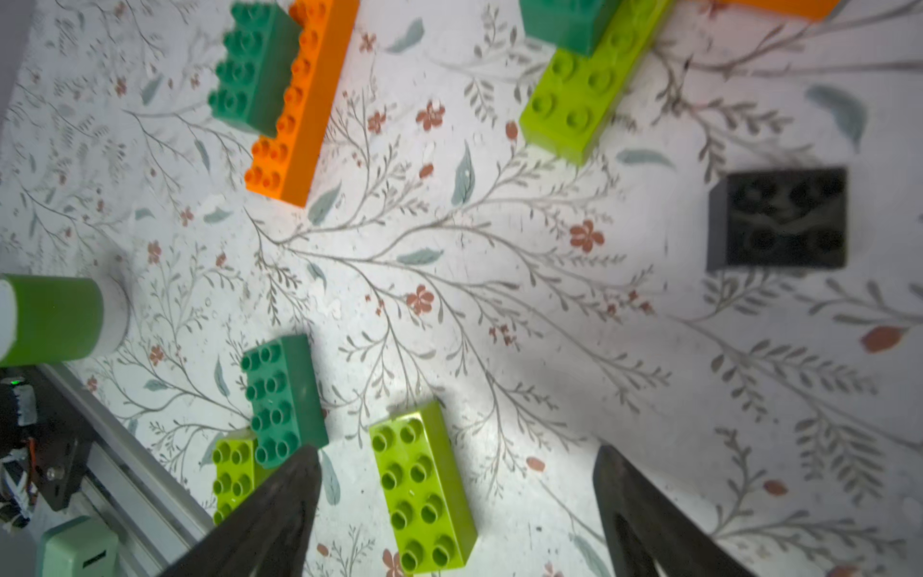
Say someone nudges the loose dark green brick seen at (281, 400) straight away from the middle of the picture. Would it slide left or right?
Left

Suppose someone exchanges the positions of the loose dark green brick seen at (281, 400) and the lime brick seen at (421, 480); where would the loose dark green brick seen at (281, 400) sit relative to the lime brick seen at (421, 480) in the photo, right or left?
Right

